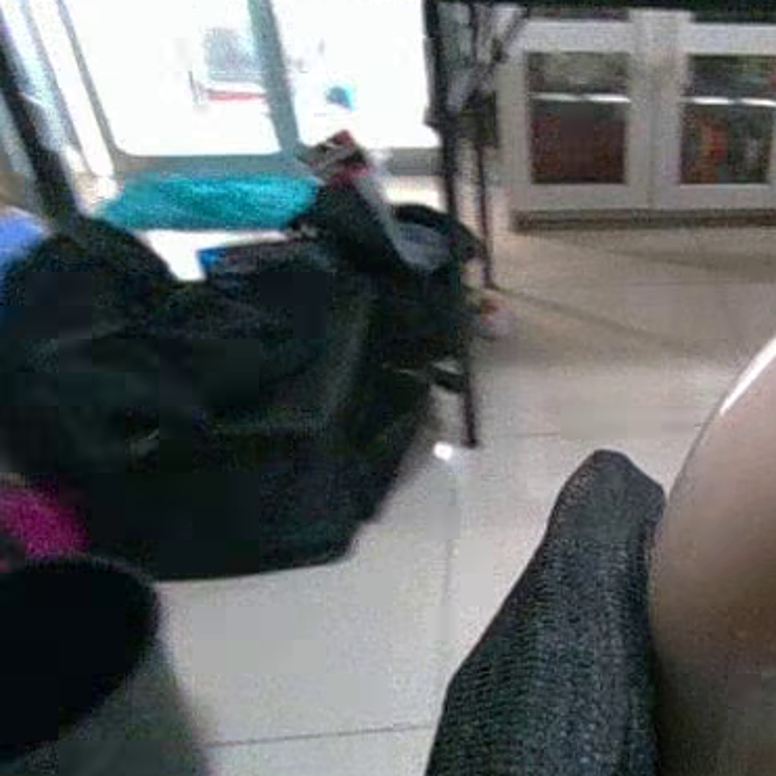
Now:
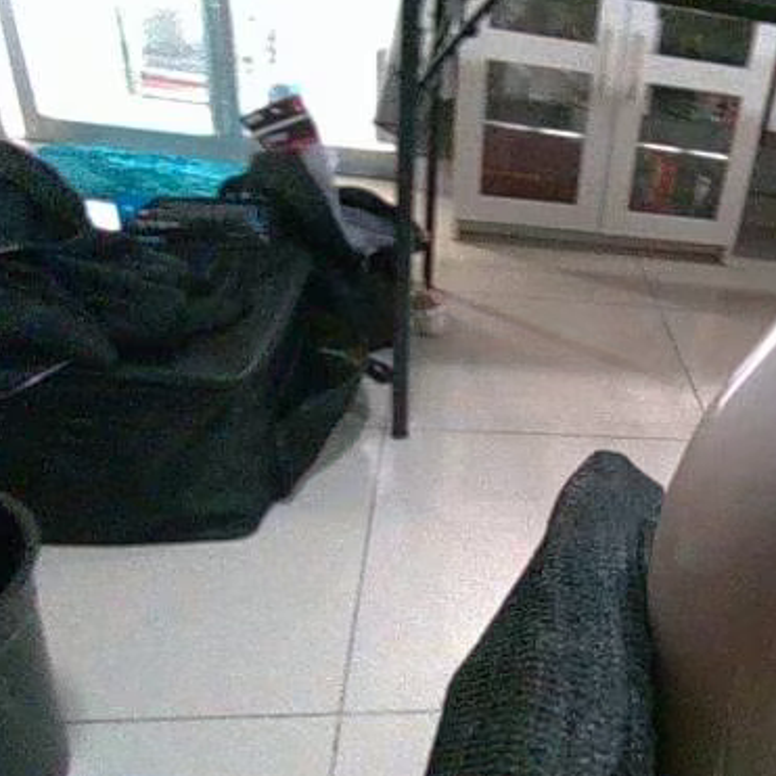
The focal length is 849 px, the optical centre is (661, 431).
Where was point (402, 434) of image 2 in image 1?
[474, 443]
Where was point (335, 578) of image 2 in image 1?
[425, 594]
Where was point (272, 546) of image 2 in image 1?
[364, 568]
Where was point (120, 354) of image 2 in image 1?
[212, 412]
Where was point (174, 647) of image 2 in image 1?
[289, 671]
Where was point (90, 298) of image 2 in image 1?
[181, 361]
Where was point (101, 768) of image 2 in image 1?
out of view
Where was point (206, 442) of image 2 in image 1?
[296, 481]
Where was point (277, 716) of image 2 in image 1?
[383, 731]
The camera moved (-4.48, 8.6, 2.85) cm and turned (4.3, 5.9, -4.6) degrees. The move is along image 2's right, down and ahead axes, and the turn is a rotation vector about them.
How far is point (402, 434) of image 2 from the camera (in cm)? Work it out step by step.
Match in image 1: (474, 443)
Lens distortion: small
With the camera's turn undone = (474, 443) rotated by (-4.3, -5.9, 4.6) degrees = (376, 489)
Shift in y = 489 − 434 = 55 px
Pixels from centre = 489 − 431 = 58 px
Depth = (focal length × move down − pixels from centre × move ahead) / shift = (849 × 8.6 − 58 × 2.85) / 55 = (7301.4 − 165.3) / 55 = 7136.1 / 55 = 129.7 cm
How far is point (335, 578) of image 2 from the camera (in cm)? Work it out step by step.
Match in image 1: (425, 594)
Lens distortion: small
With the camera's turn undone = (425, 594) rotated by (-4.3, -5.9, 4.6) degrees = (307, 644)
Shift in y = 644 − 578 = 66 px
Pixels from centre = 644 − 431 = 213 px
Depth = (focal length × move down − pixels from centre × move ahead) / shift = (849 × 8.6 − 213 × 2.85) / 66 = (7301.4 − 607.05) / 66 = 6694.35 / 66 = 101.4 cm
